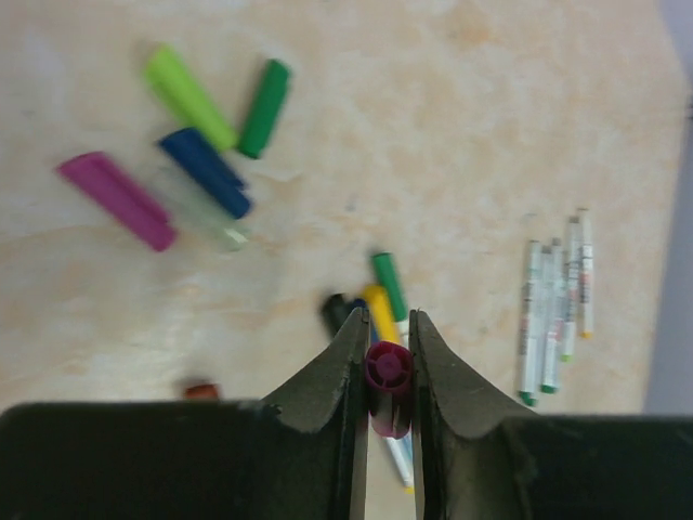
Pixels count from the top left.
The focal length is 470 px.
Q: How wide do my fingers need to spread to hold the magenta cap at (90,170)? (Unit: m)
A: 0.013
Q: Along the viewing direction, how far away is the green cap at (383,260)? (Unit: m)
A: 0.251
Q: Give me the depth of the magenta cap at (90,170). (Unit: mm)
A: 151
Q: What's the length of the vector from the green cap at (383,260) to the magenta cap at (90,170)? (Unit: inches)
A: 5.5
